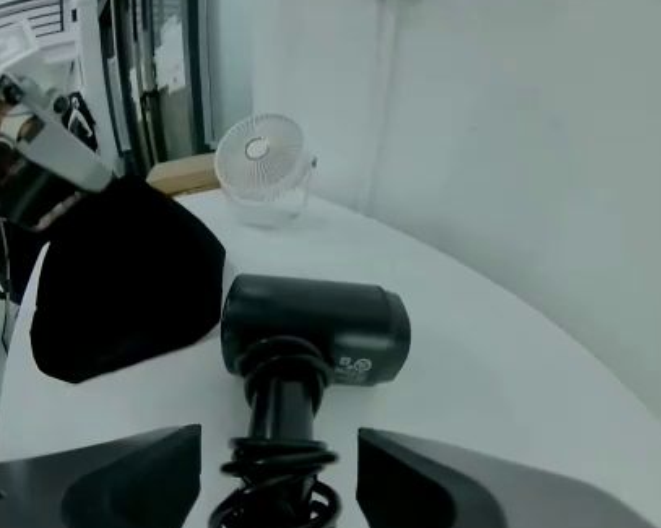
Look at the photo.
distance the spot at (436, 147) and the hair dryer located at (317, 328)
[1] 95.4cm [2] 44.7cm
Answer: 2
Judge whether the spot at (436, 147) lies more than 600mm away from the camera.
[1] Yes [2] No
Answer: 2
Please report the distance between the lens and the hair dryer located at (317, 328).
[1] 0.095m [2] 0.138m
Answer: 2
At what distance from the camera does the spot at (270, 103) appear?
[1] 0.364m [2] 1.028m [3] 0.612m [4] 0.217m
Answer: 3
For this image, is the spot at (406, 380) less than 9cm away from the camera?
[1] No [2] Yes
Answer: 1
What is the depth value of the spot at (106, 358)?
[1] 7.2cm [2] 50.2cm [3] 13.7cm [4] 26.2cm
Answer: 3
